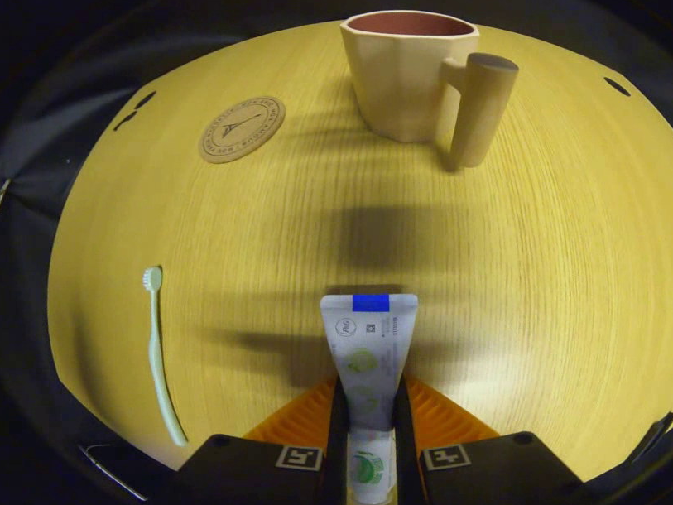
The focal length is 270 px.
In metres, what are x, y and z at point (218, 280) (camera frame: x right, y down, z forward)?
(-0.083, 0.021, 0.173)

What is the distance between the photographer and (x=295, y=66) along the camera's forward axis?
235 millimetres

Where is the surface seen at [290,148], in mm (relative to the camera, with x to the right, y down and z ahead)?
(-37, -91, 191)

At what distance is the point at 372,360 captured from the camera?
0.110m

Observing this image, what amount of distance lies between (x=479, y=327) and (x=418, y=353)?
0.039 meters

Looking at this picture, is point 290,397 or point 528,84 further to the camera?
point 528,84

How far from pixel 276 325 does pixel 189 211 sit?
132mm

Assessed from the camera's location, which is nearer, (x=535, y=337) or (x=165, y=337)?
(x=535, y=337)

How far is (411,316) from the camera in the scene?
4.29 inches

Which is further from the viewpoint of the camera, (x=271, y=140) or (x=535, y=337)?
(x=271, y=140)

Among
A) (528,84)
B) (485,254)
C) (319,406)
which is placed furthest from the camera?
(528,84)

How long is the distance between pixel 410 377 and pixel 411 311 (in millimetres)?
52

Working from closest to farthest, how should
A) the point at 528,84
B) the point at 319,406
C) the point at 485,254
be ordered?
the point at 319,406, the point at 485,254, the point at 528,84

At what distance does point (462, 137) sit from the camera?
117 millimetres

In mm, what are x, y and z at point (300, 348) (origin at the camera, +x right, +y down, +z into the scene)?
(-22, 64, 148)

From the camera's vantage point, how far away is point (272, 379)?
0.480 ft

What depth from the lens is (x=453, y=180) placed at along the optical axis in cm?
15.5

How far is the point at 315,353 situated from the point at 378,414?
0.054 meters

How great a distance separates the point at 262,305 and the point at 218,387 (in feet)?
0.258

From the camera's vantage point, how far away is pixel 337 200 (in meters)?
0.169

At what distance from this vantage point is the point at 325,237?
16.3 cm

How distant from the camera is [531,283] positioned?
126 millimetres

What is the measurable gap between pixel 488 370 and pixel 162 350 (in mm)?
237
